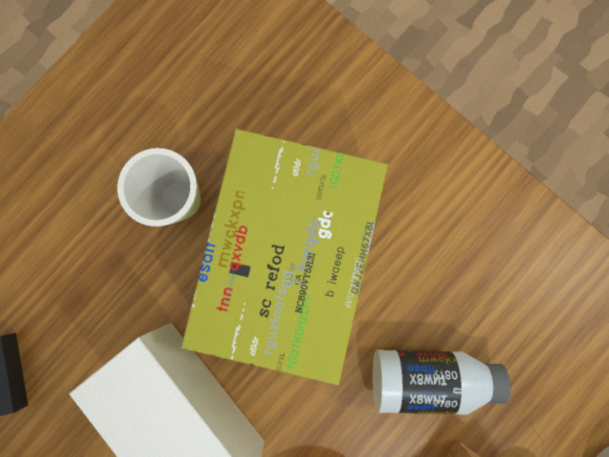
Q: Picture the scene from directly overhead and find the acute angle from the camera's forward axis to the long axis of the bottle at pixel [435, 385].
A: 87 degrees
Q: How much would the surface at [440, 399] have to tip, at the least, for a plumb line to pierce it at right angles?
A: 19 degrees
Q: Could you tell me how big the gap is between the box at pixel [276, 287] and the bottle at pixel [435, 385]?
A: 1.3 in
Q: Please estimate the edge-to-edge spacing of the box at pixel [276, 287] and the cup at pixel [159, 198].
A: 0.8 in
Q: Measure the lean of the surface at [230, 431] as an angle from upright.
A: 0 degrees
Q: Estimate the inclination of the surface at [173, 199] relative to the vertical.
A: 90 degrees
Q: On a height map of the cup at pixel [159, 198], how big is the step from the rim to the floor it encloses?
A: 2.4 in
